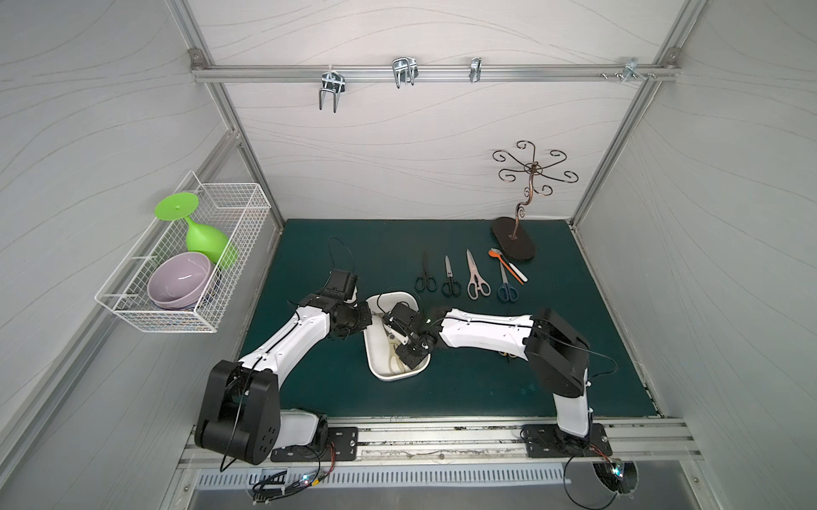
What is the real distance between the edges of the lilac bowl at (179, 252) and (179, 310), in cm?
12.2
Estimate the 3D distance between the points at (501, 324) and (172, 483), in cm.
83.2
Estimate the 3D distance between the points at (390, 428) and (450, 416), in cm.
15.8
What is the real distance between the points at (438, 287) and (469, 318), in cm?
45.7
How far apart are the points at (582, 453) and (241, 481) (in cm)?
76.3
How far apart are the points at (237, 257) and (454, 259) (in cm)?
68.6
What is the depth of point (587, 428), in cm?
62.3
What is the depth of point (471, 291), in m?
1.036
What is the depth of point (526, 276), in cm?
106.8
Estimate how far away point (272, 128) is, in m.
0.958
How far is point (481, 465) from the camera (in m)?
0.732
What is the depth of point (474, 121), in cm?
96.5
